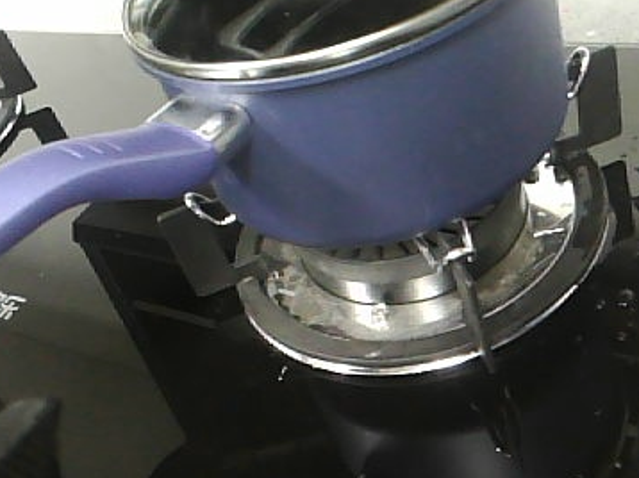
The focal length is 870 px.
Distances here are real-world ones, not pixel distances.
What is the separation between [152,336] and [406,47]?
0.742 ft

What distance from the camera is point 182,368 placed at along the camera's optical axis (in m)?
0.401

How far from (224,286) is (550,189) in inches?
6.10

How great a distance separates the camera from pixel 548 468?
302mm

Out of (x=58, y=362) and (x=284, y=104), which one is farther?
(x=58, y=362)

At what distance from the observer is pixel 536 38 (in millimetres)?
288

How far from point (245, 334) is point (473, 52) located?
0.620ft

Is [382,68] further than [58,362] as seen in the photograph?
No

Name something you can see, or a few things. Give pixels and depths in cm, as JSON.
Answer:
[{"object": "burner", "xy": [423, 288], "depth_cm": 35.3}]

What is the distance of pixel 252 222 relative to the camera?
329 millimetres

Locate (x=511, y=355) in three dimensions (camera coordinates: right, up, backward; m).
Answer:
(0.076, -0.046, -0.342)

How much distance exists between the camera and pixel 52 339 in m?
0.449

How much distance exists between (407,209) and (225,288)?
159 mm

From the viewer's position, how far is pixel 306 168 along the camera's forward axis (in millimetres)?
287

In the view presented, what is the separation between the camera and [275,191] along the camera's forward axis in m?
0.301

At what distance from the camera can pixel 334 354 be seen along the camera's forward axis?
36.1cm

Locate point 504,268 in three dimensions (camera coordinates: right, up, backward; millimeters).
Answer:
(77, -12, -360)

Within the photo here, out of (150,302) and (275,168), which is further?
(150,302)
